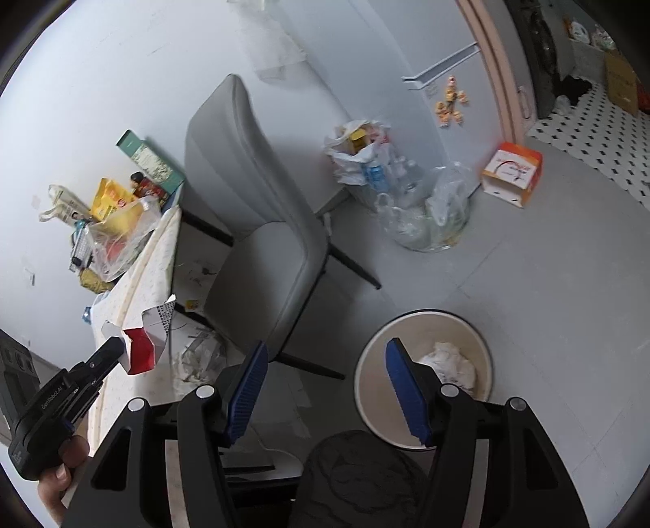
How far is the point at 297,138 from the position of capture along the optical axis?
1013mm

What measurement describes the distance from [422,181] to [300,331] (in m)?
0.830

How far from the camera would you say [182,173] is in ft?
2.857

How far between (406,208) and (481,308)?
1.430ft

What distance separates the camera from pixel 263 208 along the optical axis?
30.38 inches

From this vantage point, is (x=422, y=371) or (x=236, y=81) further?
(x=236, y=81)

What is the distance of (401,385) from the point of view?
92 millimetres

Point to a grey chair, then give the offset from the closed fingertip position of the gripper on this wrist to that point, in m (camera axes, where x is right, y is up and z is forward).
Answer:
(260, 228), offset (-0.229, 0.215, 0.721)

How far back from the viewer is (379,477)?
24.4 centimetres

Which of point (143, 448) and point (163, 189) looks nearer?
point (143, 448)

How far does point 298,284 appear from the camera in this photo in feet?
1.991

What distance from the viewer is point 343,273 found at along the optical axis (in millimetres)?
1122

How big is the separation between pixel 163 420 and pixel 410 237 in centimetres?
90.6

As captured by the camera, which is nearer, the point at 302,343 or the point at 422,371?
the point at 422,371

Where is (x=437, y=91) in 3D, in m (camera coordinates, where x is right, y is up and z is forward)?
(0.345, 0.574, 0.547)

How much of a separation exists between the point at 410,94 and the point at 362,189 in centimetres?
48.1

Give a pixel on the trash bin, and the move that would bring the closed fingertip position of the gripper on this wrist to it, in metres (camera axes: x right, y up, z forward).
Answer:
(366,390), offset (0.074, -0.169, 0.294)

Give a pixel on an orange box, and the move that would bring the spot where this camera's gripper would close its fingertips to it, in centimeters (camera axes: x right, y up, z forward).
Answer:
(513,171), offset (73.5, 45.7, 57.4)

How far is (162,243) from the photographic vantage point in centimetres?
45.6

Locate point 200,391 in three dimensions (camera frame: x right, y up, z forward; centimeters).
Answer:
(-4.4, -4.0, 7.5)
